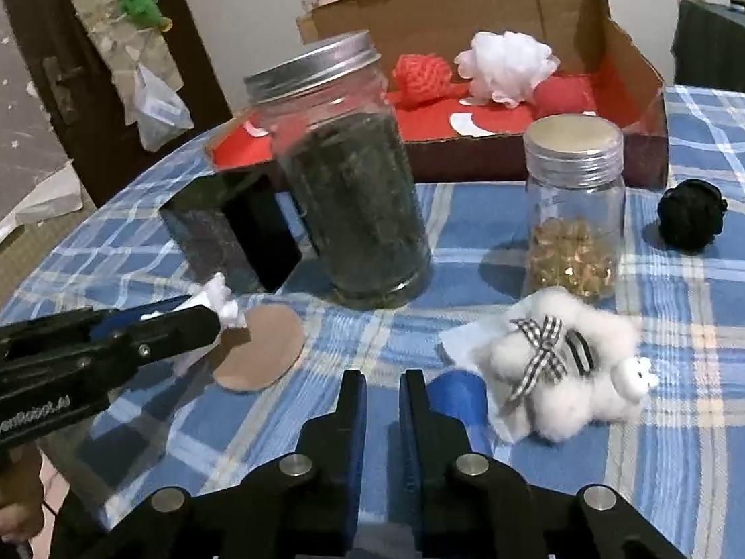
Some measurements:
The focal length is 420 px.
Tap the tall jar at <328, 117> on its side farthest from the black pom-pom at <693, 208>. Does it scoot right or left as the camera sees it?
right
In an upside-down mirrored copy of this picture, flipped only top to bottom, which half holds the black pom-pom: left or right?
right
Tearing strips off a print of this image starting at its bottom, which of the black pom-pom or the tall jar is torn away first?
the black pom-pom
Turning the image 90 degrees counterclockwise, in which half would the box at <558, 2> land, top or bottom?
top
